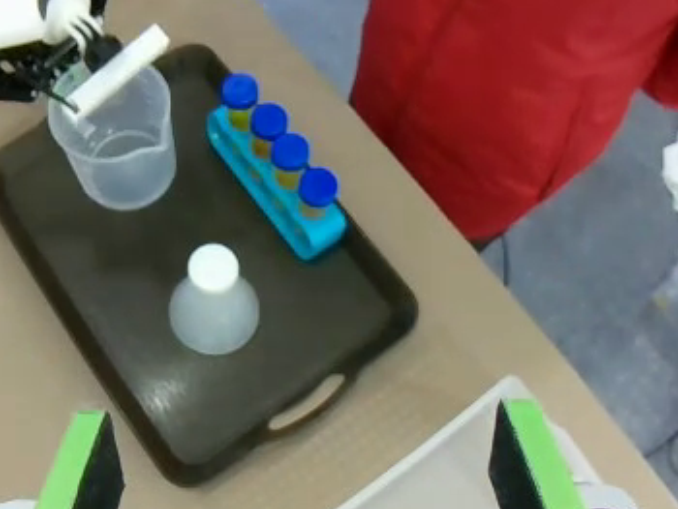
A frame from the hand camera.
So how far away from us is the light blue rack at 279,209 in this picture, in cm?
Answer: 66.6 cm
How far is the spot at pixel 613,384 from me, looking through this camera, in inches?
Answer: 65.8 in
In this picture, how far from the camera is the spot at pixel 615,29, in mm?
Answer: 528 mm
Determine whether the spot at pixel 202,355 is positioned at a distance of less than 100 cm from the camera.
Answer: Yes
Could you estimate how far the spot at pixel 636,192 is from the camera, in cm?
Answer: 188.3 cm
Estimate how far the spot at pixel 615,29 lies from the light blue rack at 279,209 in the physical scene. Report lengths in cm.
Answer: 34.6 cm
